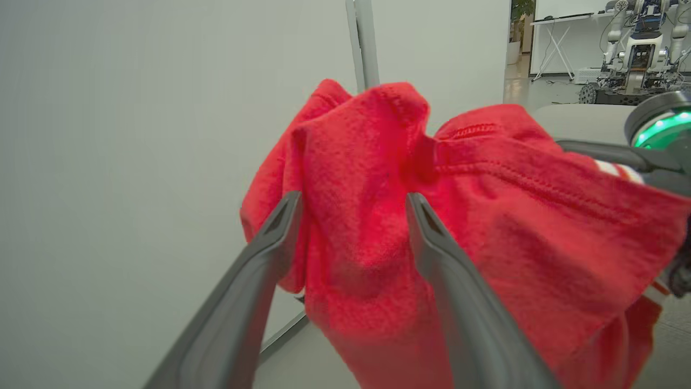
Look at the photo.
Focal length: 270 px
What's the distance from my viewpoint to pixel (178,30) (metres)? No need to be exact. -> 0.38 metres, roughly.
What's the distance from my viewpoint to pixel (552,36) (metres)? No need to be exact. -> Its depth is about 3.04 metres.
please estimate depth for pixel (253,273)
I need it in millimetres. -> I'd estimate 69 millimetres.
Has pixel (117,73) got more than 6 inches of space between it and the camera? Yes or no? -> yes
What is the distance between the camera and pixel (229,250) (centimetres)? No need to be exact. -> About 52 centimetres.
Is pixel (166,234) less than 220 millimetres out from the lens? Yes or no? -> no
